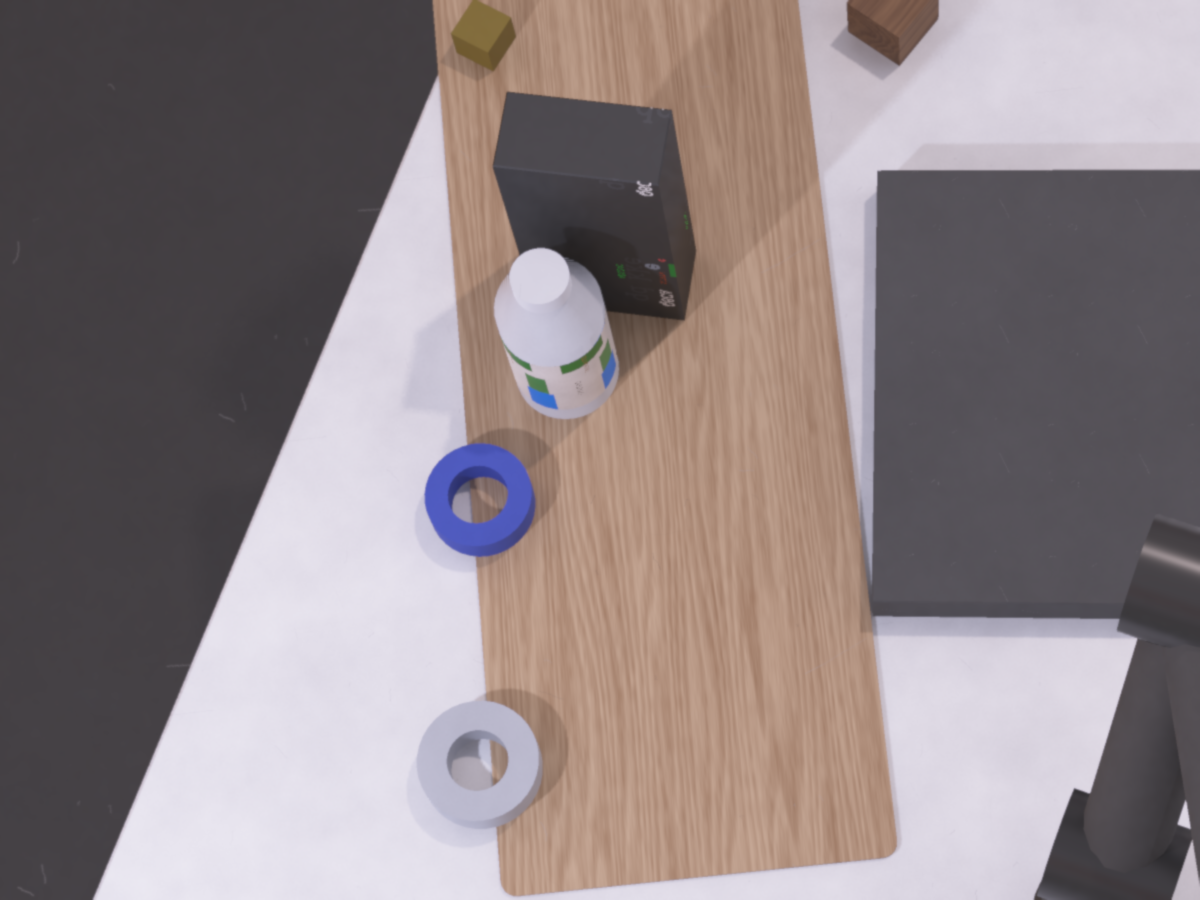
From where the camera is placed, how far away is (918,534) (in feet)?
5.608

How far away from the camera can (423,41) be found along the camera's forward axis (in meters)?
2.671

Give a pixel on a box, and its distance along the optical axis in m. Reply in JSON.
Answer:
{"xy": [600, 196], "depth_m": 1.640}

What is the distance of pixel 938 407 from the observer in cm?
173.1

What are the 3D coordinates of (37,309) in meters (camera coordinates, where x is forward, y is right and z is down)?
(2.626, -0.446, -0.111)

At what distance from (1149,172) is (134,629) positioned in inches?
41.12

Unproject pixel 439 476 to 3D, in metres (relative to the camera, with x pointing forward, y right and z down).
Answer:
(1.750, -0.085, 0.014)

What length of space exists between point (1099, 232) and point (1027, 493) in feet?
0.494

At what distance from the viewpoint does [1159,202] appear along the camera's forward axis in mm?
1756

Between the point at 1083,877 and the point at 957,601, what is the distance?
239 millimetres

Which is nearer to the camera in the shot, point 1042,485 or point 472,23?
point 1042,485

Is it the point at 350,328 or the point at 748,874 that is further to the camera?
the point at 350,328

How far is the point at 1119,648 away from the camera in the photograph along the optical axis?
1.708m

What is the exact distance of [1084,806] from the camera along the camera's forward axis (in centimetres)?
149.9

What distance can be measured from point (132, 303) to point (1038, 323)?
3.495 ft

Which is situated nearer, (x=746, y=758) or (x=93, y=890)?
(x=746, y=758)

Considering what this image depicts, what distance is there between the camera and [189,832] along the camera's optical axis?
1722 millimetres

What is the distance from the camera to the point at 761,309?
1785 mm
